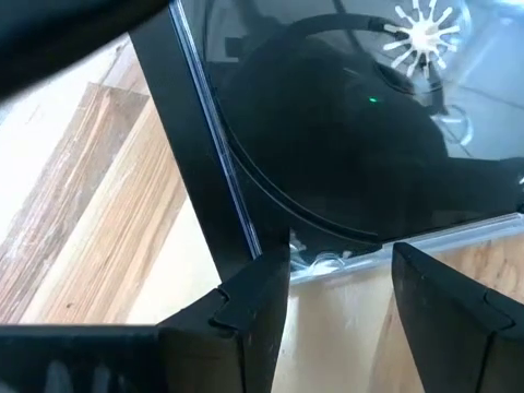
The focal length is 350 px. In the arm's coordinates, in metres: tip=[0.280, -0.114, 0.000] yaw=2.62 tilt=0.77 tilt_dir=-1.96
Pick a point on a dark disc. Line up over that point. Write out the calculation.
Dark disc: pixel (341, 131)
Going straight down, the gripper lands at: (345, 270)
Gap right in the picture: about 0.002 m
Gap up in the picture: about 0.041 m
Picture right, in the arm's axes = (cos(yaw), sin(yaw)) = (cos(2.62), sin(2.62)) = (-0.867, 0.498)
Picture up, in the arm's axes = (-sin(yaw), cos(yaw)) = (-0.498, -0.867)
Move = gap right * picture right + gap up * picture up = 0.002 * (-0.867, 0.498) + 0.041 * (-0.498, -0.867) = (-0.022, -0.035) m
Target = tip + move = (0.280, -0.114) + (-0.022, -0.035) = (0.258, -0.149) m
Length of the move = sqrt((-0.022)^2 + (-0.035)^2) = 0.041 m
Already lined up (within 0.02 m)? 0.041 >= 0.02, so no
